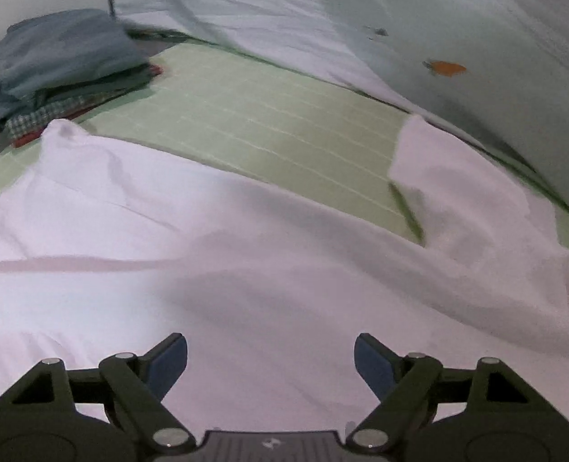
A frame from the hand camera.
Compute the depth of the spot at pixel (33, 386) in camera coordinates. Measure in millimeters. 67 millimeters
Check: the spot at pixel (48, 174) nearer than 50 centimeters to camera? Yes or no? Yes
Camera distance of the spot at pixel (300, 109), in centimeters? 47.4 centimeters
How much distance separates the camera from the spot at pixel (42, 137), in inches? 14.5 inches
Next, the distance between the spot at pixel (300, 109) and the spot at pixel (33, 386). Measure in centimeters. 47.0 centimeters
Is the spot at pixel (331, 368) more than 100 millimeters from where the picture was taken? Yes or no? Yes
